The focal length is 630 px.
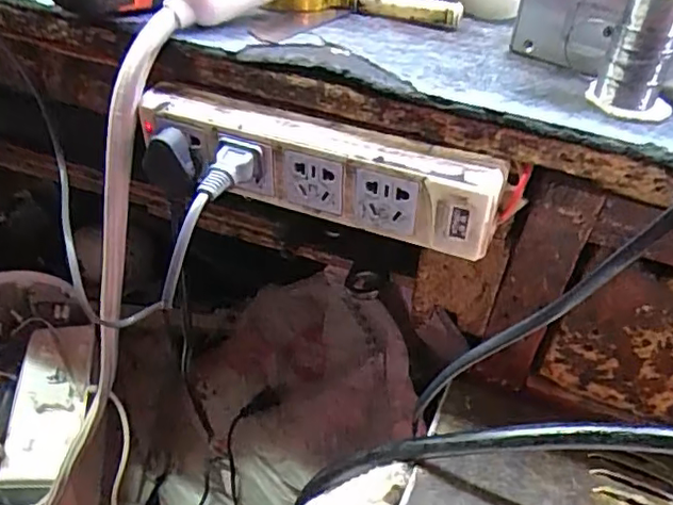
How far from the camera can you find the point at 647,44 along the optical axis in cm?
29.3

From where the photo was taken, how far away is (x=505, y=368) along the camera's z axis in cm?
42.4

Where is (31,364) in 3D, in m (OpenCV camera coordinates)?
(-0.390, 0.144, 0.808)

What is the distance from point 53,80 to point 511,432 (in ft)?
1.172

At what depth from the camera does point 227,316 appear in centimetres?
108.1

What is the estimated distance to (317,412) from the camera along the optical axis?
0.726 metres

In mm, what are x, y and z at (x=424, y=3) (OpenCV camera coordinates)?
(55, -154, 393)

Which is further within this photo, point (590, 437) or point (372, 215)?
point (372, 215)

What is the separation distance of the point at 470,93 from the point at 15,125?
0.368 metres

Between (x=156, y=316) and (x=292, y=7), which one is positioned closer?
(x=292, y=7)

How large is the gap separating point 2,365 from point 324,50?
737 millimetres

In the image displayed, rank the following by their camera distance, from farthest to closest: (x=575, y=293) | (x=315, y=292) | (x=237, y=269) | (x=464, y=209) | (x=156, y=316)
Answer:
(x=237, y=269), (x=156, y=316), (x=315, y=292), (x=464, y=209), (x=575, y=293)

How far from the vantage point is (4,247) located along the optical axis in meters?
1.178

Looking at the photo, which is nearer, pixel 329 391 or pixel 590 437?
pixel 590 437

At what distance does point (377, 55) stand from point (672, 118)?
153 millimetres

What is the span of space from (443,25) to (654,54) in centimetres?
13.8

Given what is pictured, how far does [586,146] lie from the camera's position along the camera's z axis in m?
0.300

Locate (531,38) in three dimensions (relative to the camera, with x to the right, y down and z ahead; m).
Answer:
(0.113, -0.123, 0.365)

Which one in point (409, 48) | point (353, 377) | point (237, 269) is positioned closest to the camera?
point (409, 48)

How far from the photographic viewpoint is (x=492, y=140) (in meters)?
0.316

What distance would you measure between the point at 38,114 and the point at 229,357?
0.450 metres

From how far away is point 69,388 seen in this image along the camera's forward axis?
78.4 cm

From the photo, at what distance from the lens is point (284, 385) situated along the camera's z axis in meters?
0.768
